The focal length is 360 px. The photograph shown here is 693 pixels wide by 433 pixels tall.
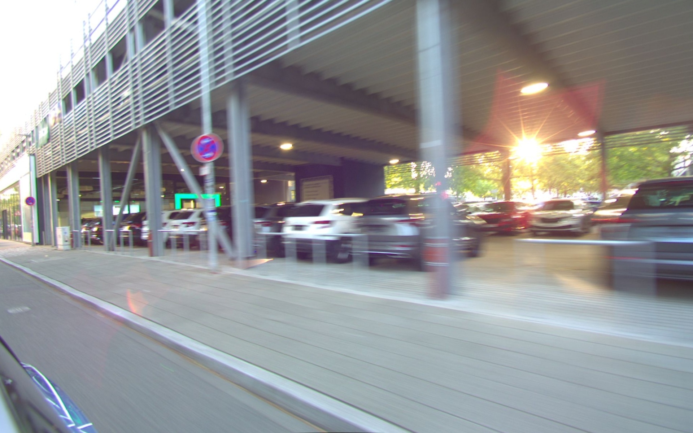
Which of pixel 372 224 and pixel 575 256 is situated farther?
pixel 575 256

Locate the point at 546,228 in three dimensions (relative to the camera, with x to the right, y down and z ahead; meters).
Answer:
(8.07, 0.51, 14.14)

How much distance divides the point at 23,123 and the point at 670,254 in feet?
121

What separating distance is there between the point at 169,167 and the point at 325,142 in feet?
51.4

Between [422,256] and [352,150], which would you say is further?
[352,150]

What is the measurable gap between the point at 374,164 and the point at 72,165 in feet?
65.7

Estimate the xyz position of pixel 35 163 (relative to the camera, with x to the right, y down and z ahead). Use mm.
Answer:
(-19988, -3254, 23577)

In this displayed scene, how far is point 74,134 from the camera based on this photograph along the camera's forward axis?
19.0m

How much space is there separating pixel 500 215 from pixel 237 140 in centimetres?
1169

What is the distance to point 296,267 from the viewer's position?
860 centimetres

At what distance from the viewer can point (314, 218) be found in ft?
28.2

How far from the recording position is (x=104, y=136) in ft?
49.6

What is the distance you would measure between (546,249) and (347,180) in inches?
713

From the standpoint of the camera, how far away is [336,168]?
2743cm

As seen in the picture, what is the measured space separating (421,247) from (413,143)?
1621cm

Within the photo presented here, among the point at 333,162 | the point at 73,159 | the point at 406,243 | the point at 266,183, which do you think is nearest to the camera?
the point at 406,243

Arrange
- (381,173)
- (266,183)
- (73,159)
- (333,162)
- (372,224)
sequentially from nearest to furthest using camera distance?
(372,224) → (73,159) → (333,162) → (381,173) → (266,183)

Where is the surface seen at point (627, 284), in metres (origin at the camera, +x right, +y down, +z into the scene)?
(4.10, 0.97, 5.15)

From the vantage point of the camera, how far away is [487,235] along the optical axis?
1366 centimetres

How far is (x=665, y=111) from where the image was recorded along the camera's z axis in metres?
16.8

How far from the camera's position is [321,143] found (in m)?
18.1

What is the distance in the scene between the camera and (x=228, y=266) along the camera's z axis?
9.28m

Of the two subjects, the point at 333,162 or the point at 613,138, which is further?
the point at 333,162
